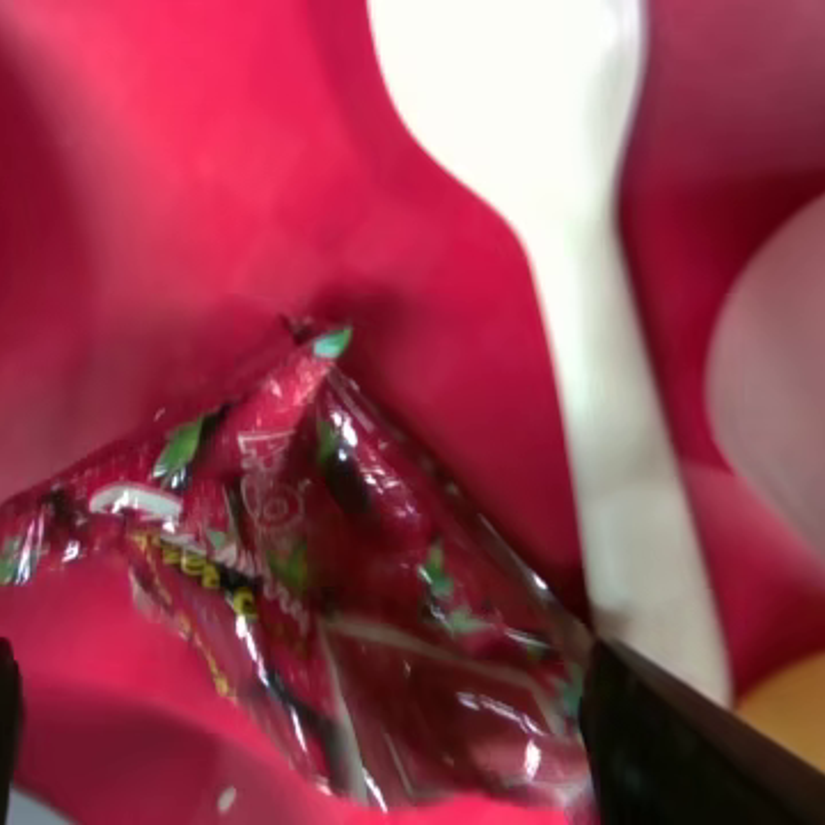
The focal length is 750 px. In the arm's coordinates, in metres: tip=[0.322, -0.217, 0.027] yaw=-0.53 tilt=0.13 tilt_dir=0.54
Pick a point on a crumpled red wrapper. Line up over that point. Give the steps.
Crumpled red wrapper: pixel (308, 571)
Spot straight below the gripper: (295, 609)
Gap right in the picture ≈ 0.002 m
Gap up in the picture ≈ 0.005 m
Picture right, in the arm's axes = (cos(yaw), sin(yaw)) = (cos(-0.53), sin(-0.53)) = (0.863, -0.506)
Picture up, in the arm's axes = (-sin(yaw), cos(yaw)) = (0.506, 0.863)
Move = gap right × picture right + gap up × picture up = 0.002 × (0.863, -0.506) + 0.005 × (0.506, 0.863) = (0.004, 0.003) m
Target = tip + move = (0.322, -0.217) + (0.004, 0.003) = (0.326, -0.214) m
Length of the move = √(0.004² + 0.003²) = 0.005 m
Already lined up (within 0.02 m)? 0.005 < 0.02, so yes
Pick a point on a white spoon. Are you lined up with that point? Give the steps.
White spoon: pixel (560, 230)
Spot straight below the gripper: (295, 609)
Gap right in the picture ≈ 0.037 m
Gap up in the picture ≈ 0.053 m
Picture right, in the arm's axes = (cos(yaw), sin(yaw)) = (cos(-0.53), sin(-0.53)) = (0.863, -0.506)
Picture up, in the arm's axes = (-sin(yaw), cos(yaw)) = (0.506, 0.863)
Move = gap right × picture right + gap up × picture up = 0.037 × (0.863, -0.506) + 0.053 × (0.506, 0.863) = (0.059, 0.027) m
Target = tip + move = (0.322, -0.217) + (0.059, 0.027) = (0.381, -0.190) m
Length of the move = √(0.059² + 0.027²) = 0.065 m
Lined up (within 0.02 m)? 0.065 ≥ 0.02, so no
